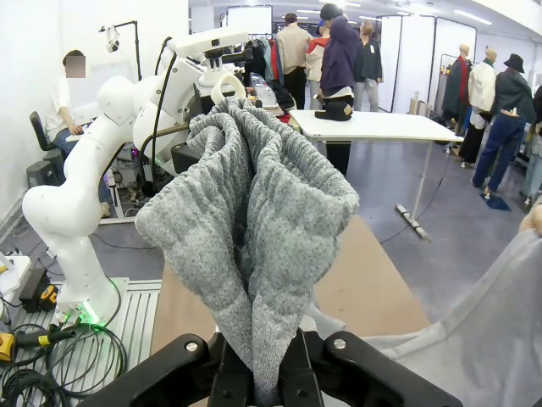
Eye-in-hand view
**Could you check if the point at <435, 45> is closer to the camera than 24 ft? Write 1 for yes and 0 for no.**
1

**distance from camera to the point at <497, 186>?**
9.6 ft

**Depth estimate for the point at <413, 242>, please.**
7.4 ft

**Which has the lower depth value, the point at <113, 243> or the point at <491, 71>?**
The point at <113, 243>

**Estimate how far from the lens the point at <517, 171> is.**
11.7 ft

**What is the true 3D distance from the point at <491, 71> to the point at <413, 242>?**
8.2 ft

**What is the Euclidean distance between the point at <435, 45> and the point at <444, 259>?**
13.7 ft

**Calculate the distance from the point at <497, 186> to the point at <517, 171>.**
4.1 ft

